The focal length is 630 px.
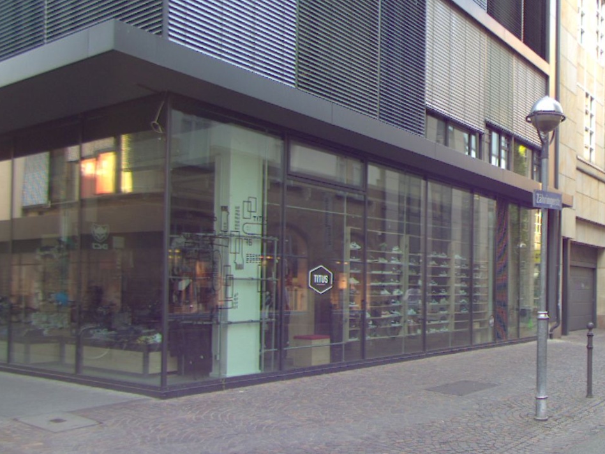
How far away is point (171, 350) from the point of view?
9989mm

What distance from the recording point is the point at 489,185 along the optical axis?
15.4 metres

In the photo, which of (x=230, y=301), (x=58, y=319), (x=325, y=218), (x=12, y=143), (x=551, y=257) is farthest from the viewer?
(x=325, y=218)

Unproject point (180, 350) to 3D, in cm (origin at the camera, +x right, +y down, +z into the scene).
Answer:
(-182, 181, 1002)

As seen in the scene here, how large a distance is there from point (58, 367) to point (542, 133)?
767 centimetres

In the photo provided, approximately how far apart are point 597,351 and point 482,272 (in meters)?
3.52

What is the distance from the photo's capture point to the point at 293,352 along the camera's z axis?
11.0m

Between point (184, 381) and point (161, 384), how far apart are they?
29cm

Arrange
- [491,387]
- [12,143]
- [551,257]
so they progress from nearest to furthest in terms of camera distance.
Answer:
[491,387] → [12,143] → [551,257]

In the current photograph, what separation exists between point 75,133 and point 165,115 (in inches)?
156

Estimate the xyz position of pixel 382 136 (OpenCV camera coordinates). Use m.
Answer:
(1.40, -1.50, 10.95)

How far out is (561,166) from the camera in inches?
754

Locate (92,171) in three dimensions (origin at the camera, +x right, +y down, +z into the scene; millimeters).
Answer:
(-3874, -977, 13076)

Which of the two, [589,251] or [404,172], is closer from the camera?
[404,172]

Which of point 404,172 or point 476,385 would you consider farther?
point 404,172

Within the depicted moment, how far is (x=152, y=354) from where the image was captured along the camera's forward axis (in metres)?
8.56

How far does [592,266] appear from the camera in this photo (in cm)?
2324

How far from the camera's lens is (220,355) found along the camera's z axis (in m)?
9.77

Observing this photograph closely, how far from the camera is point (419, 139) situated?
11699 mm

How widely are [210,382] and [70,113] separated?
4450 mm

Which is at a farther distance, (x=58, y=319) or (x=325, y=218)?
(x=325, y=218)

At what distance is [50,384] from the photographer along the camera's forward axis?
9.21 m

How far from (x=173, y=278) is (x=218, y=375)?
1.81 metres
